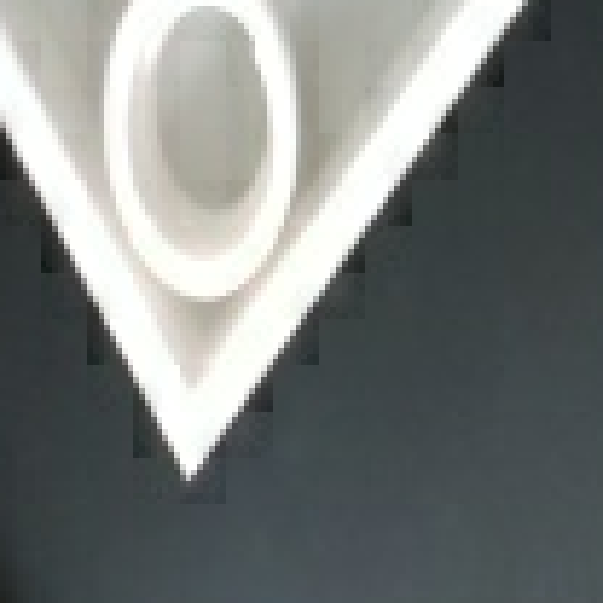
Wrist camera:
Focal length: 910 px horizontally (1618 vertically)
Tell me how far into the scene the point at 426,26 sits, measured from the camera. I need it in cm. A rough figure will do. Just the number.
18
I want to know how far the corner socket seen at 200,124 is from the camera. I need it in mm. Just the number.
182
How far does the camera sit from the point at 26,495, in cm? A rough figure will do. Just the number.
19
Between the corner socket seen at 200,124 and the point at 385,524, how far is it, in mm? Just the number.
62
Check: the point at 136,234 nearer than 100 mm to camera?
No
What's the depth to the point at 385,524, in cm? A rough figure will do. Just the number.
20
